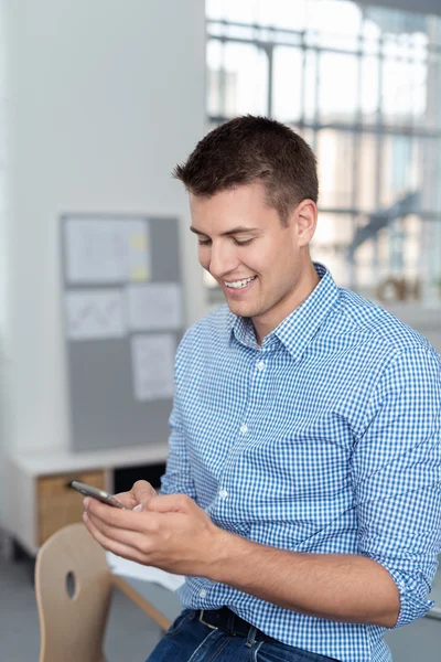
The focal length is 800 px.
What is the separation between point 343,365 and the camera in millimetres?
1379

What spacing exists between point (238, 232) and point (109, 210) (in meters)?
2.96

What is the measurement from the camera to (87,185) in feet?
13.7

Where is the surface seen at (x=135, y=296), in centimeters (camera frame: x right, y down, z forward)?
(-46, -19, 429)

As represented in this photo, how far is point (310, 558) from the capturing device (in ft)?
4.05

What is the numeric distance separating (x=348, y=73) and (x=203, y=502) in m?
4.56

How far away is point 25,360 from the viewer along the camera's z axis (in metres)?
4.05

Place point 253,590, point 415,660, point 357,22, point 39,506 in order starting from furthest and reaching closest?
point 357,22 > point 39,506 > point 415,660 > point 253,590

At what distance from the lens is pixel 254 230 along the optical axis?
1.41 meters

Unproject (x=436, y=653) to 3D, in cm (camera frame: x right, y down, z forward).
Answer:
(39, 59, 147)

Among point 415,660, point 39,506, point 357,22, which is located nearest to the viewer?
point 415,660

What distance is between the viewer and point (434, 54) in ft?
19.5

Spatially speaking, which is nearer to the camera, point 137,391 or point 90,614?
point 90,614

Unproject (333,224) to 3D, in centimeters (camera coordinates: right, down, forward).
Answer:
(79, -74, 559)

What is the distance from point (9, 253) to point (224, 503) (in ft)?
9.25

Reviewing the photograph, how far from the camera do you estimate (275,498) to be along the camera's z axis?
4.62 ft

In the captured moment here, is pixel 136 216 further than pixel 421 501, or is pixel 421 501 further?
pixel 136 216

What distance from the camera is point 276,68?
5199 mm

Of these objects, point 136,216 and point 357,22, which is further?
point 357,22

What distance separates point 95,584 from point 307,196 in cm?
93

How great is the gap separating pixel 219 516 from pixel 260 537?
0.09 m

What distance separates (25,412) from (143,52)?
6.54ft

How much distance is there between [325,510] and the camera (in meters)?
1.37
